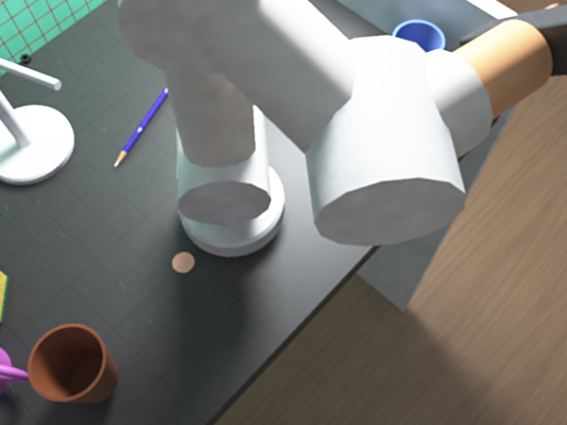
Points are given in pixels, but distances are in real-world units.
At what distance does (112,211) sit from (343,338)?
0.95m

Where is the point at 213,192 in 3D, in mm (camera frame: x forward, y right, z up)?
(588, -69, 20)

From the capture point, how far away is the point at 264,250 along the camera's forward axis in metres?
0.72

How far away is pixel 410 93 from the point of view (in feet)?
1.21

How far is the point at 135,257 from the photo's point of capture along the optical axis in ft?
2.35

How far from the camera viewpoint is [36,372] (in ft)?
1.91

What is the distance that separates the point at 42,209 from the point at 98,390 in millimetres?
264

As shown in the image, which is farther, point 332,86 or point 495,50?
point 495,50

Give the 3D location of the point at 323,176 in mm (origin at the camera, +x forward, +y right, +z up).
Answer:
(367, 24, 22)

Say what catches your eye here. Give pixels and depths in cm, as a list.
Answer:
- cup (72, 365): 64.7 cm
- pen (143, 125): 78.9 cm

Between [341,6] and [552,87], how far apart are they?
1272 millimetres

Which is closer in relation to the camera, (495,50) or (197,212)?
(495,50)

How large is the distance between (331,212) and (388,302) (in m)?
1.27

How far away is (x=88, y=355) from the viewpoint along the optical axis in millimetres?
653

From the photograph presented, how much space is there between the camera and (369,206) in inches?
14.44

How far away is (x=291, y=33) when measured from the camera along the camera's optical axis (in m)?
0.37

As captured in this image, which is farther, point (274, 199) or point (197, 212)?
point (274, 199)

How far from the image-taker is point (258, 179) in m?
0.59
